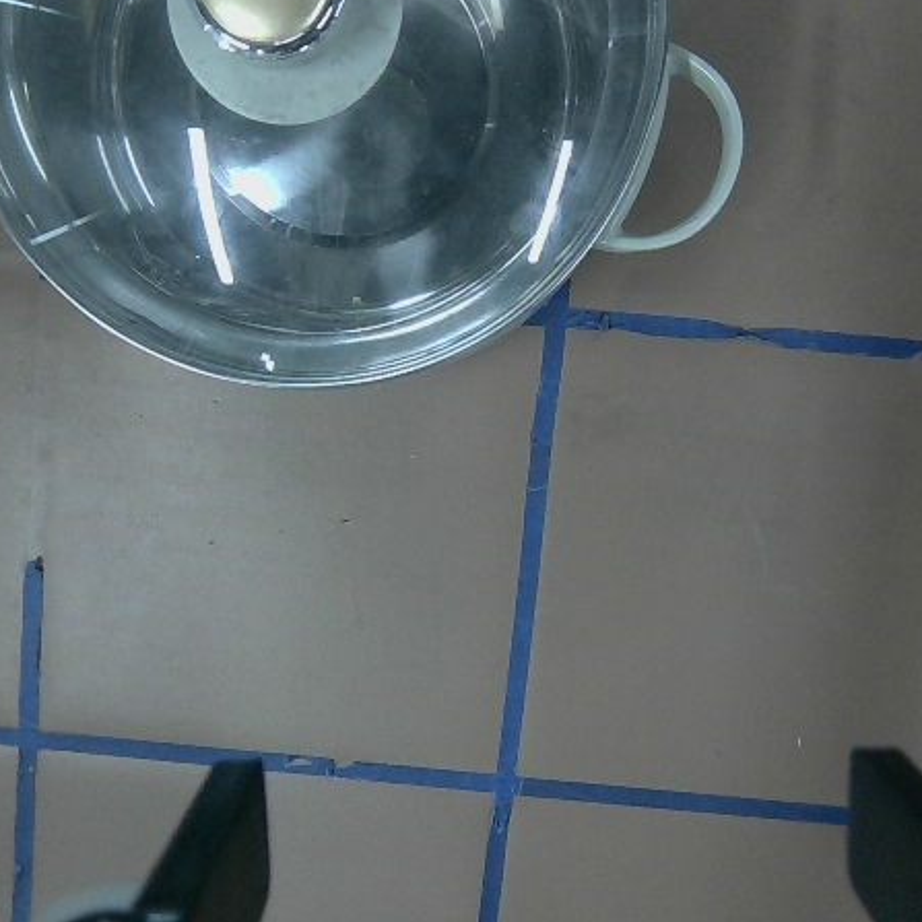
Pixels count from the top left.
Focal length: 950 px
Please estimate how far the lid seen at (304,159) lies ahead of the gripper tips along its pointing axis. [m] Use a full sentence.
Measured along the approach axis, the fingertips are short of the lid seen at (304,159) by 0.274 m.
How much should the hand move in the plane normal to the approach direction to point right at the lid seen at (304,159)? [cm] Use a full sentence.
The in-plane displacement from the gripper axis to the lid seen at (304,159) amounts to 9.1 cm left and 15.2 cm up.
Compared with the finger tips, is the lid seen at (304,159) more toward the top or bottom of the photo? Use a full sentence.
The lid seen at (304,159) is closer to the top edge than the finger tips.
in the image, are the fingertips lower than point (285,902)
No.
